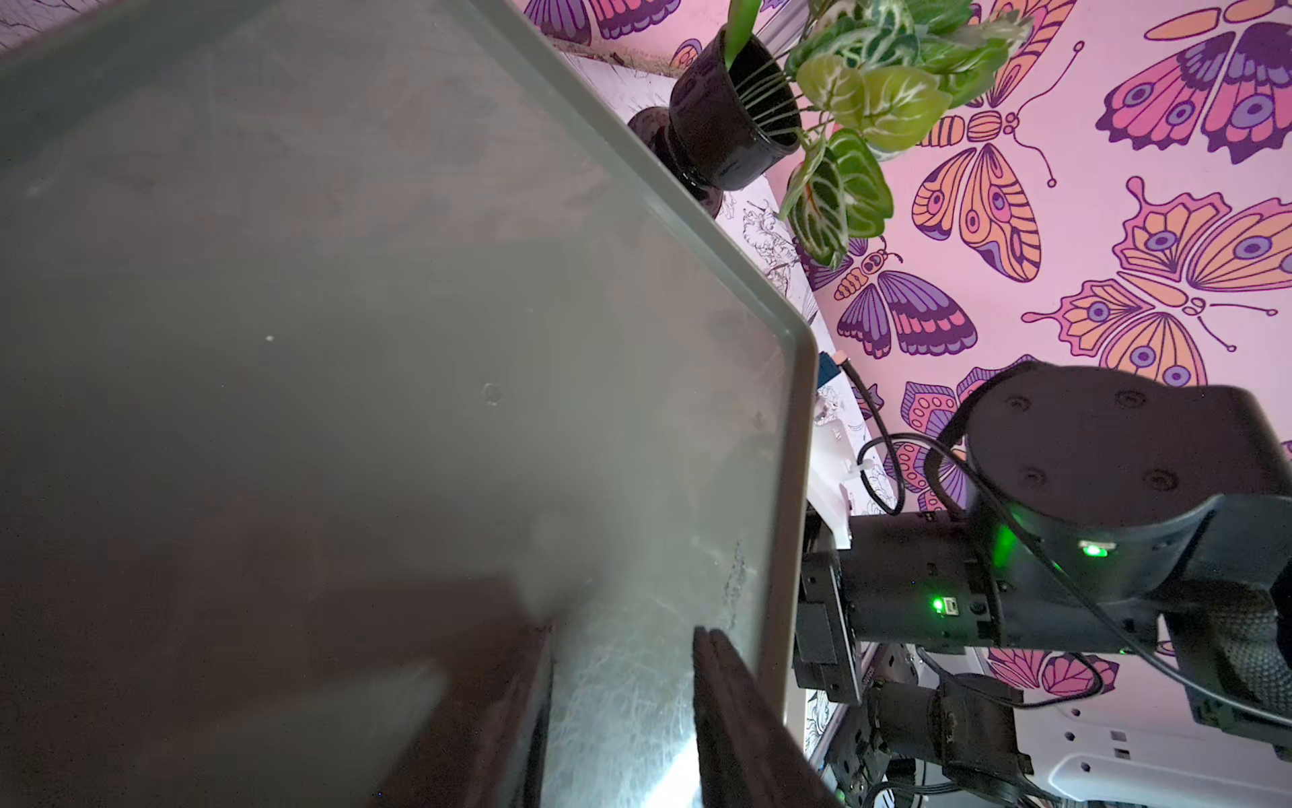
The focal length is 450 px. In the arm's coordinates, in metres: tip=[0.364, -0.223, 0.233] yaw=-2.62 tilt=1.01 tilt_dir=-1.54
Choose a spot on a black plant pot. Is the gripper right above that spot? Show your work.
Black plant pot: pixel (706, 139)
Spot straight below the gripper: (591, 645)
Offset right in the picture ≈ 0.124 m
Offset up in the picture ≈ 0.288 m
Picture right, in the arm's axes = (cos(yaw), sin(yaw)) = (cos(-2.62), sin(-2.62)) = (-0.867, -0.498)
Picture up, in the arm's axes = (-sin(yaw), cos(yaw)) = (0.498, -0.867)
Move = offset right × picture right + offset up × picture up = 0.124 × (-0.867, -0.498) + 0.288 × (0.498, -0.867) = (0.036, -0.311) m
New position = tip + move = (0.364, -0.223) + (0.036, -0.311) = (0.400, -0.534) m
Length of the move = √(0.036² + (-0.311)²) = 0.313 m
Lined up (within 0.02 m)? 0.313 ≥ 0.02, so no
